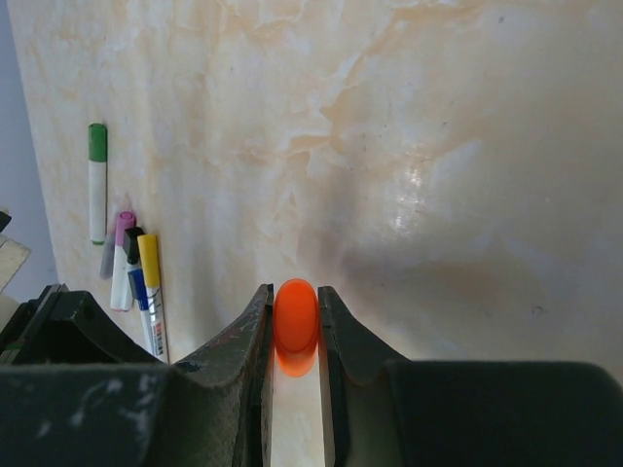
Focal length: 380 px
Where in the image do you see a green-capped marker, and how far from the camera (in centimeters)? (97, 180), 33 cm
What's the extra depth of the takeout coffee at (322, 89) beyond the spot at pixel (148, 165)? Takeout coffee not found.
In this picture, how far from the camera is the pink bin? Not in frame.
